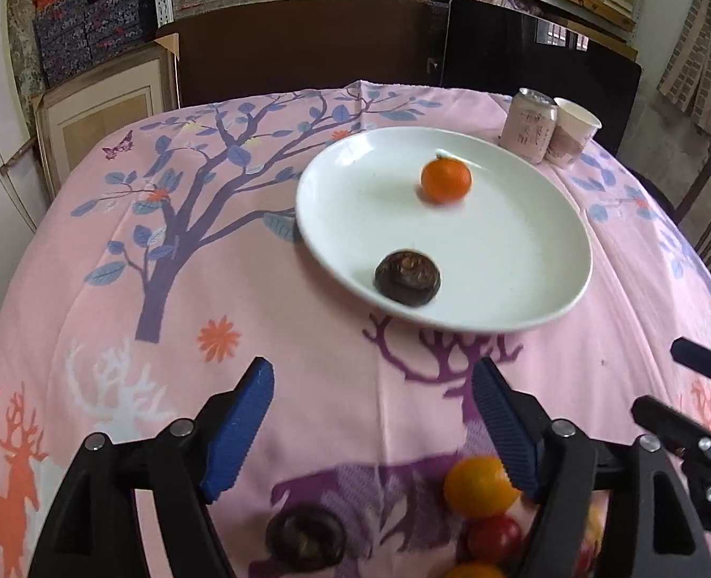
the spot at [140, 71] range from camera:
0.695m.
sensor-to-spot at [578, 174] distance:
0.358m.
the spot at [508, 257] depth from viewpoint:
0.253m.
